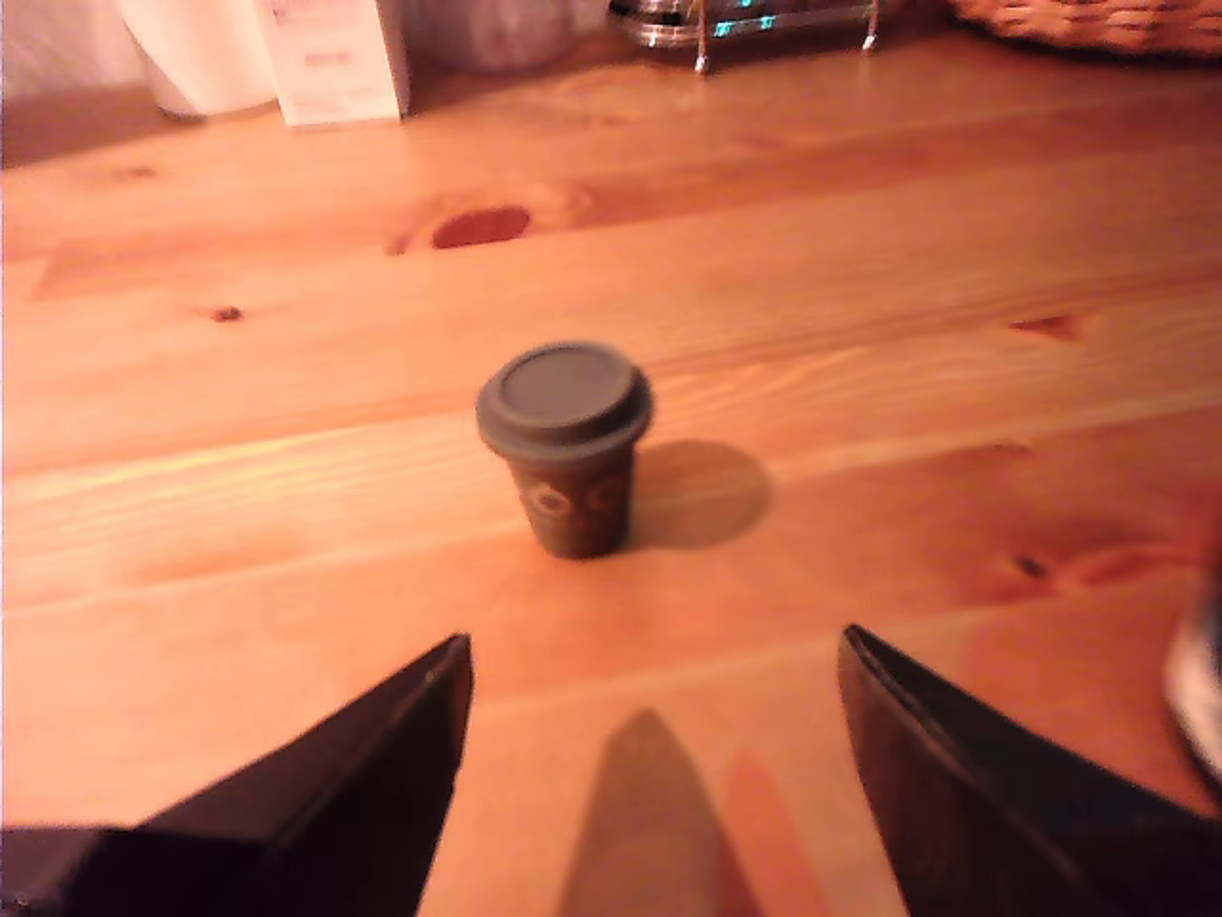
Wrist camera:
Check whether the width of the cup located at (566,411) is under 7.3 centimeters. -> yes
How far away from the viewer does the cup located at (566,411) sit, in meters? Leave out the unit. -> 0.166
